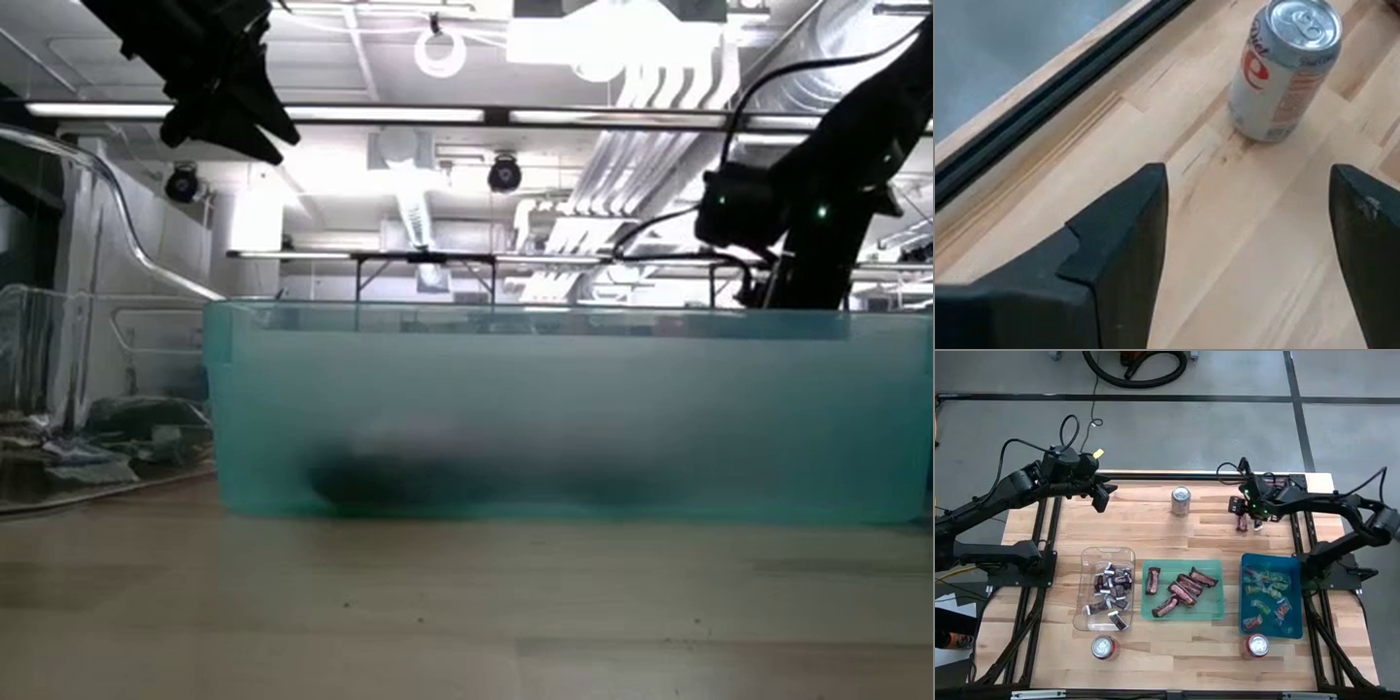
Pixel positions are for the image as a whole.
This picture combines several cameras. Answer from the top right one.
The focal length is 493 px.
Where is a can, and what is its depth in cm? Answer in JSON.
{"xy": [1285, 67], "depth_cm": 33.7}
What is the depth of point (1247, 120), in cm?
40.3
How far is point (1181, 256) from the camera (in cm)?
36.1
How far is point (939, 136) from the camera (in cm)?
128.2
